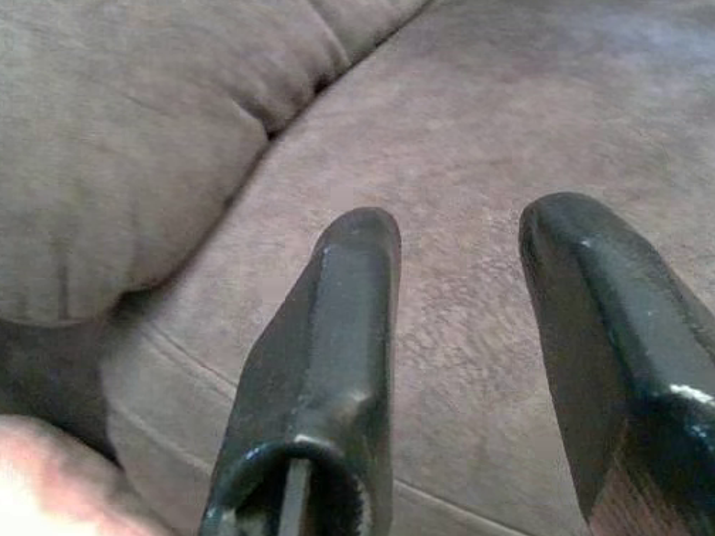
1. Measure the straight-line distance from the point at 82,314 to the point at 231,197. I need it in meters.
0.085
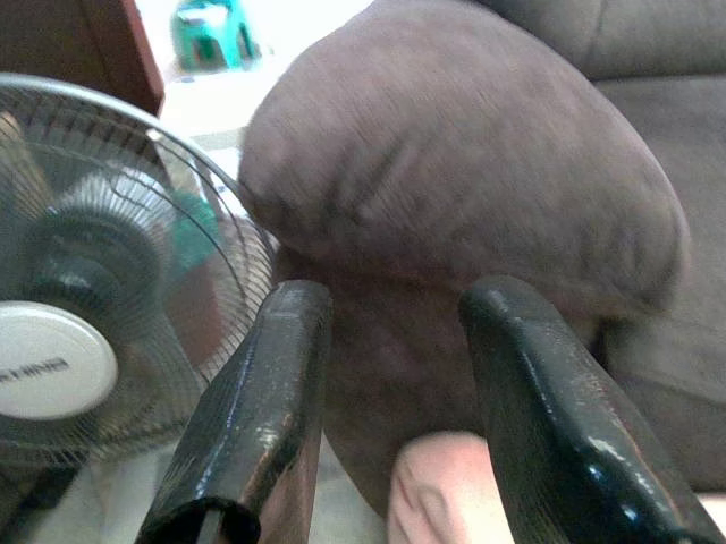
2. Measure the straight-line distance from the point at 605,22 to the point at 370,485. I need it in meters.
0.661
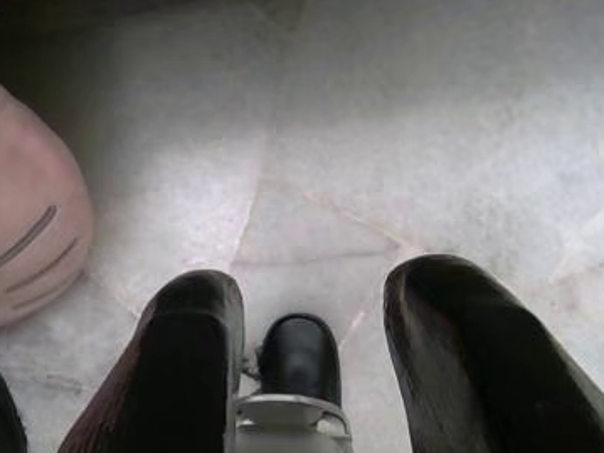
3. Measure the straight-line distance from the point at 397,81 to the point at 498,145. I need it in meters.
0.106
